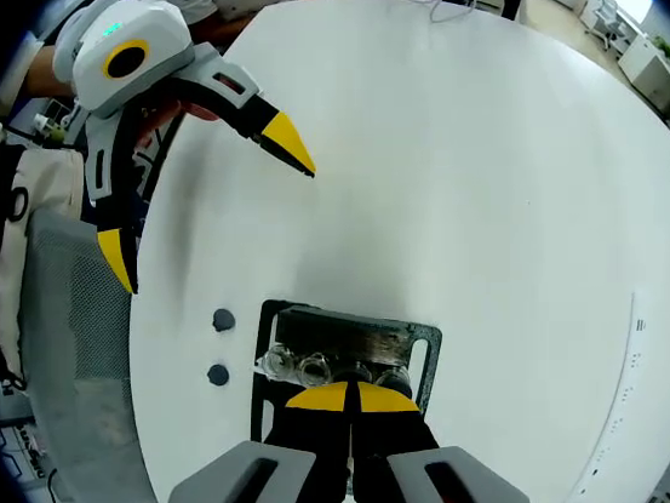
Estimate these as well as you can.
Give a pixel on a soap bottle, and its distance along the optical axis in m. soap bottle not visible
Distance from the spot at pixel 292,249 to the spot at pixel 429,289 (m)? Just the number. 0.11
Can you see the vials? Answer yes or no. yes
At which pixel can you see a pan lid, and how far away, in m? pan lid not visible
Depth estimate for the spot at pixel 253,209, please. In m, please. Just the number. 0.22
